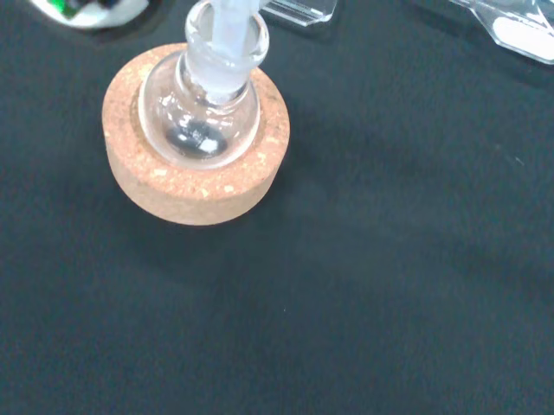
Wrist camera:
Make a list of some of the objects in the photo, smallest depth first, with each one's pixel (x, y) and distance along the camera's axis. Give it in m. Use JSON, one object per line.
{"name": "clear glass flask", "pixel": [199, 105], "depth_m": 0.203}
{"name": "round cork ring", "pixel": [169, 192], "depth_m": 0.209}

